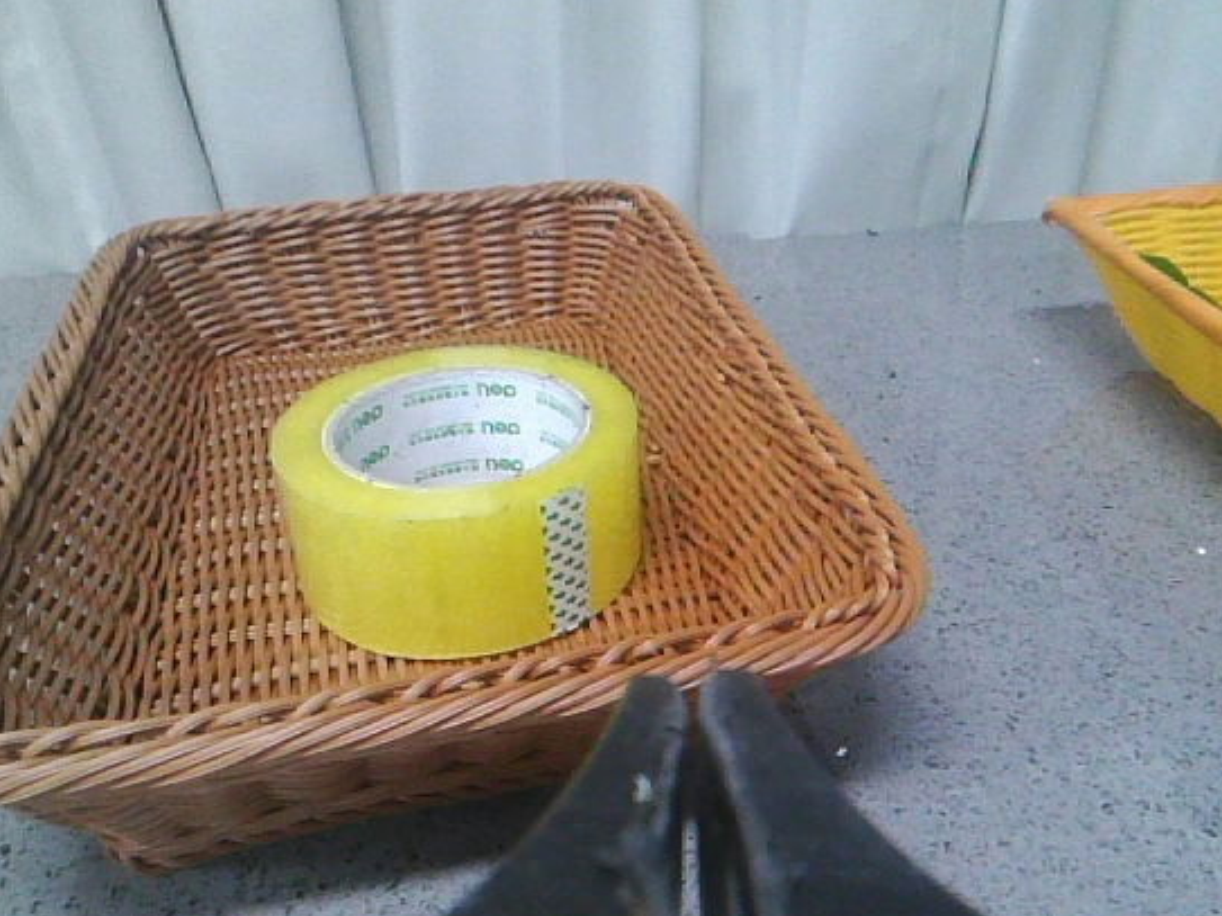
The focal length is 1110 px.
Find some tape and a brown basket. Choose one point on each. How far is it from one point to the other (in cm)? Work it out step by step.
Tape: at (448, 545), depth ≈ 29.6 cm
Brown basket: at (104, 642), depth ≈ 31.5 cm
Offset in the image plane ≈ 10.4 cm
Depth offset = 31.5 - 29.6 = 1.9 cm
Distance = sqrt(offset in the image plane^2 + depth offset^2) = sqrt(10.4^2 + 1.9^2) = 10.6 cm
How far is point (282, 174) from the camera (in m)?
0.596
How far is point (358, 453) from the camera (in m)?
0.357
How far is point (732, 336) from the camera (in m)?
0.391
